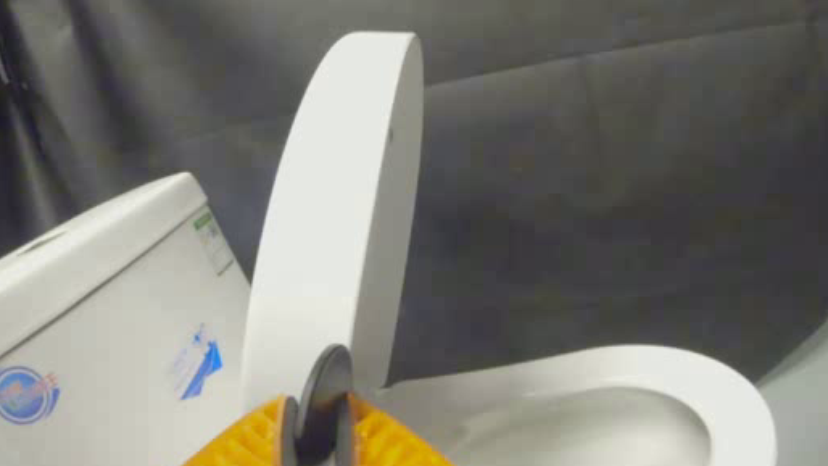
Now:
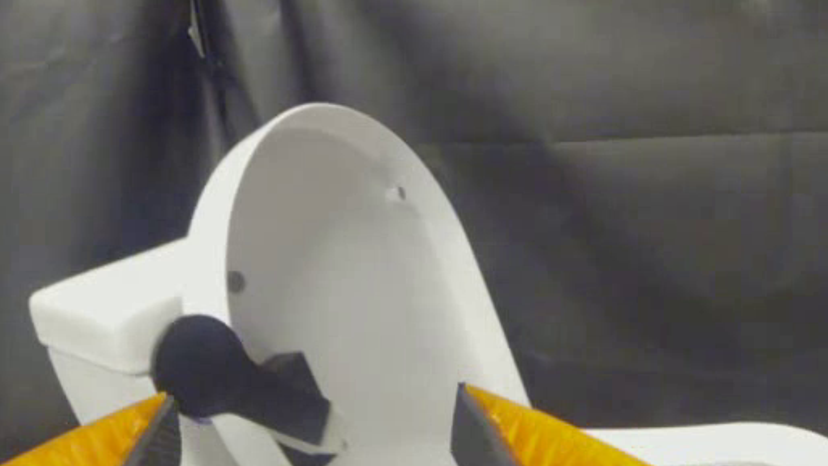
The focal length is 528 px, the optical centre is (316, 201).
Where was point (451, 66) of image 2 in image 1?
[238, 49]
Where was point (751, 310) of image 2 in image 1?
[590, 233]
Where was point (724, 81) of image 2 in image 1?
[510, 18]
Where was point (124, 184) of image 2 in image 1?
out of view
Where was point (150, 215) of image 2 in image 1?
out of view
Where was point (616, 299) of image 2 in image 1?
[446, 244]
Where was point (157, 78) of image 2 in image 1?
out of view
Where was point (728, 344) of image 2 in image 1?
[576, 269]
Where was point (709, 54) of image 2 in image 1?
out of view
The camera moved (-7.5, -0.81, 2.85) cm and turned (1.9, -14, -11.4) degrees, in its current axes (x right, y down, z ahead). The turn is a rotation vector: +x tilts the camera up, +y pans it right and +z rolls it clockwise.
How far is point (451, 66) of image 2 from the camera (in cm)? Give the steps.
Match in image 1: (238, 49)
Lens distortion: too large to triangulate
Depth ≈ 70.4 cm
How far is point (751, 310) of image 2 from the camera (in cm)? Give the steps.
Match in image 1: (590, 233)
Lens distortion: too large to triangulate
Depth ≈ 49.0 cm
